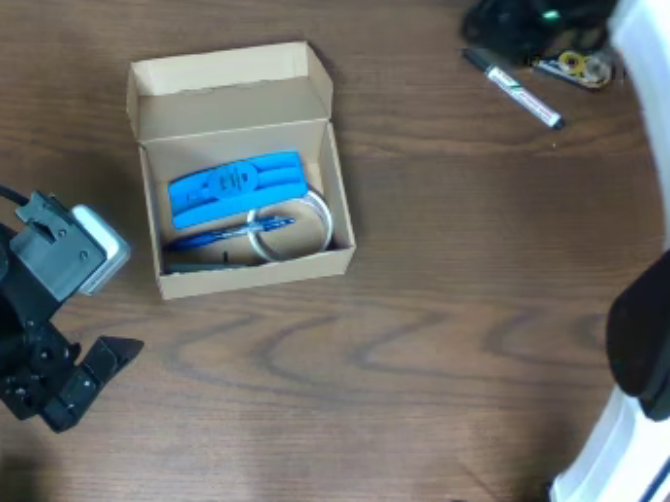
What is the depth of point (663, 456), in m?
0.57
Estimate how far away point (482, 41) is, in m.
0.80
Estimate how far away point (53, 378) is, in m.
0.54
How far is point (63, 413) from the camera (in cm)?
56.3
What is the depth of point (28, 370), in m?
0.55
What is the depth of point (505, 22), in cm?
72.9
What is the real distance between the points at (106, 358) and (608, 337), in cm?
31.4
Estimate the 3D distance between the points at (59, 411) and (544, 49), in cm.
48.4
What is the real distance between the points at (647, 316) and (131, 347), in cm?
31.9
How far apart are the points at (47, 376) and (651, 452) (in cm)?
38.6
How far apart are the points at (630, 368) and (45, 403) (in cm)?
35.5
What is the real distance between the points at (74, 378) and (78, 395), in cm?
1.1
